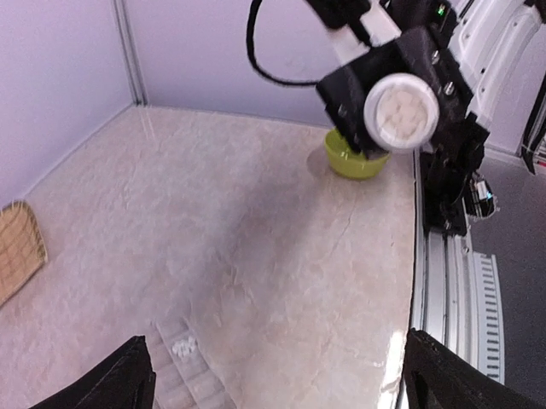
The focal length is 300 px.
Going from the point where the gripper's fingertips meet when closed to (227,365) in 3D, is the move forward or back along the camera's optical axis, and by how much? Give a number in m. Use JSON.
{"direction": "forward", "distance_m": 0.182}

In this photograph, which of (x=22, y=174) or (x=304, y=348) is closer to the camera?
(x=304, y=348)

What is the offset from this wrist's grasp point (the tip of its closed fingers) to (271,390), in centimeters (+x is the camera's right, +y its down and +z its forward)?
(-0.4, 13.1, 16.3)

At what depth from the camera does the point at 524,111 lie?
47.1cm

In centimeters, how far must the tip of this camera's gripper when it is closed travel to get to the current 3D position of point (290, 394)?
20.8

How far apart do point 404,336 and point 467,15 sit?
359 mm

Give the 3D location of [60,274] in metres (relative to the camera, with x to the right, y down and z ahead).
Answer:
(-0.307, 0.100, 0.350)

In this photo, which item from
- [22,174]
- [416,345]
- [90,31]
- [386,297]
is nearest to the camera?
[416,345]

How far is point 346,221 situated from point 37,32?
706 mm

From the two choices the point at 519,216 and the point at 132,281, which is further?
the point at 519,216

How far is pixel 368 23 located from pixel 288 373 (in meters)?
0.312

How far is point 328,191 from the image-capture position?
459 mm

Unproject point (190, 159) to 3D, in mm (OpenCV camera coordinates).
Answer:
(-152, -83, 531)

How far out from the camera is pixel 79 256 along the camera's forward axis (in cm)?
37.6

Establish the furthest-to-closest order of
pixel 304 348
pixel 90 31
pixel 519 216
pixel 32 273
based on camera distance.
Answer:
1. pixel 90 31
2. pixel 519 216
3. pixel 32 273
4. pixel 304 348

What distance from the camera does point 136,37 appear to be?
26.28 inches

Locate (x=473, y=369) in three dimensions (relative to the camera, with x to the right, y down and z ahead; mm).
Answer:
(55, 46, 62)

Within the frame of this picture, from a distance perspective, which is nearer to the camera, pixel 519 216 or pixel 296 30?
pixel 519 216

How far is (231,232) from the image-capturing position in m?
0.406

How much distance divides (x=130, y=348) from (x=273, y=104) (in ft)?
2.235

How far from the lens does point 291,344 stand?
29.2 centimetres

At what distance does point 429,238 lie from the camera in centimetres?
38.5

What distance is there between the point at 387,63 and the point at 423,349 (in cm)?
16.7

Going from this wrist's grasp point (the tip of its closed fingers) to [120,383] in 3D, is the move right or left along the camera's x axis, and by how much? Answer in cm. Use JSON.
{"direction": "left", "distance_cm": 4.7}

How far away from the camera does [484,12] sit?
22.0 centimetres

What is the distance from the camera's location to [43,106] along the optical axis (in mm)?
493

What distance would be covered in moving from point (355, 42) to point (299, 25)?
0.444 m
